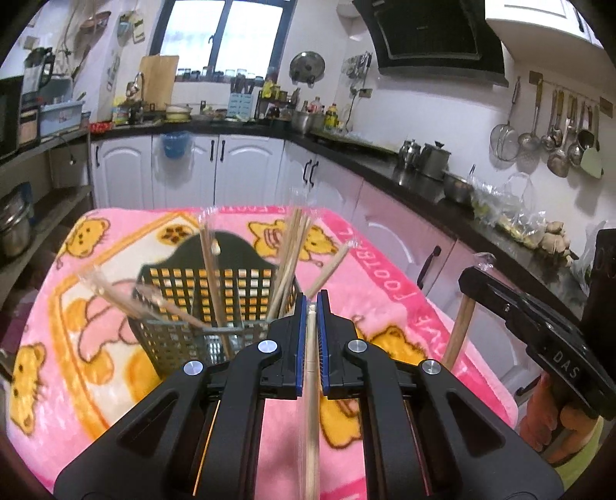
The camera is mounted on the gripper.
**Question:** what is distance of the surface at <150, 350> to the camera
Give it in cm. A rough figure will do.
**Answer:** about 19 cm

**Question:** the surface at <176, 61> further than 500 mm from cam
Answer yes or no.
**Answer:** yes

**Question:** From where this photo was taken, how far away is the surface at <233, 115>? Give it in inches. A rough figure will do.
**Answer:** about 62 in

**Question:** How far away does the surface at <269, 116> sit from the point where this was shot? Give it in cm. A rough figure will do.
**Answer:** about 161 cm

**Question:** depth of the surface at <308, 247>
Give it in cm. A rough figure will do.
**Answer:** about 55 cm

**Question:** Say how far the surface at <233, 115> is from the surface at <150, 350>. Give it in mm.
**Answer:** about 1820 mm

